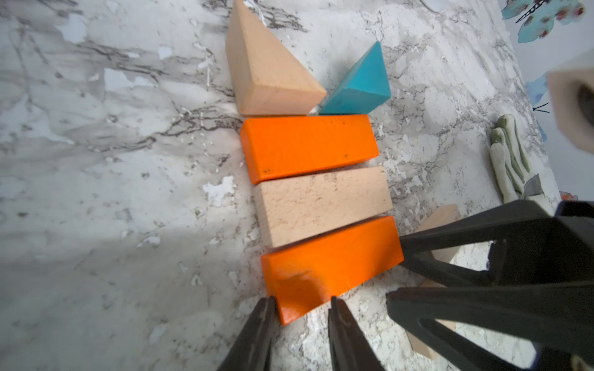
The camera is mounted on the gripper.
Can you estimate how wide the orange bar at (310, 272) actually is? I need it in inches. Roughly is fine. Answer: 1 in
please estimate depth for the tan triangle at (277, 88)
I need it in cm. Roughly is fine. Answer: 10 cm
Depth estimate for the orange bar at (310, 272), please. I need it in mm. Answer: 99 mm
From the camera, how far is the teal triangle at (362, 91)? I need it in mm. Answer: 124 mm
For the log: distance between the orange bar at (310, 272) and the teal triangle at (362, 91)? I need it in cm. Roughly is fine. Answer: 10 cm
